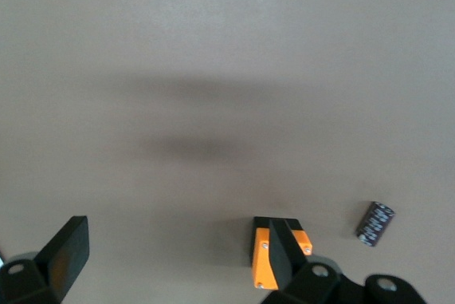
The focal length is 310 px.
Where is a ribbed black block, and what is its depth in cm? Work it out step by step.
Position in the image: (374, 223)
Edge pixels: (362, 241), (384, 205)
Apparent size = sqrt((384 - 362)**2 + (241 - 205)**2) = 42 px
Physical size ~ 6.4 cm
Depth = focal length * physical size / apparent size = 310 * 6.4 / 42 = 47.2 cm
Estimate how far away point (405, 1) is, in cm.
40.7
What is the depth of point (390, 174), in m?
0.462
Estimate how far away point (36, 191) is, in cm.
47.9
